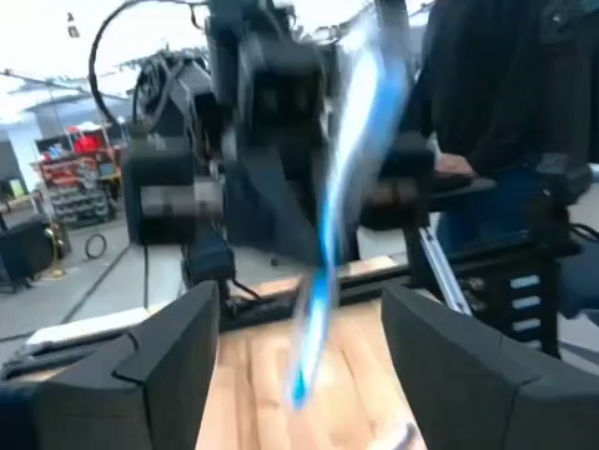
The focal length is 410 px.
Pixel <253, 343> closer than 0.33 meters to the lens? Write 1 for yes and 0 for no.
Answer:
0
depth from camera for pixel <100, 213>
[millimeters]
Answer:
4765
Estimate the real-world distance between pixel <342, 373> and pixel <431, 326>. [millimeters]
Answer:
544
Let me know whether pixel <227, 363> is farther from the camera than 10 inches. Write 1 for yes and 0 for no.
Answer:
1
